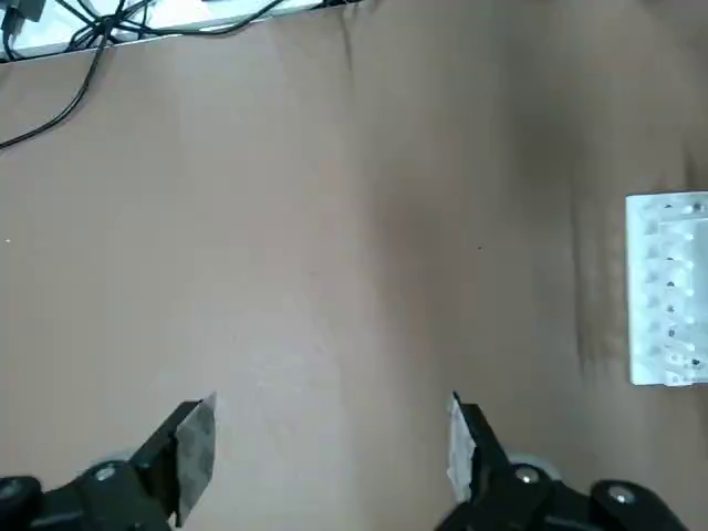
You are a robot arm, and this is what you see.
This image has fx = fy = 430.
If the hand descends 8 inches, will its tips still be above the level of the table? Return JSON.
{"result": true}
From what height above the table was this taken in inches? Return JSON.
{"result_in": 19.6}
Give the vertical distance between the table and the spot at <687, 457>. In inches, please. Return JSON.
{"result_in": 0.0}
